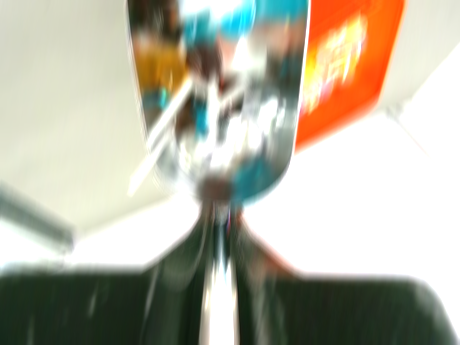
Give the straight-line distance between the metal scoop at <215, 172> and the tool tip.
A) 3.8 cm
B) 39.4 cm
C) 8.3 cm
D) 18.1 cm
A
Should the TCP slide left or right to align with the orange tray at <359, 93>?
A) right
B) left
A
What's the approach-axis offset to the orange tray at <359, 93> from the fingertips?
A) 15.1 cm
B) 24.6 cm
B
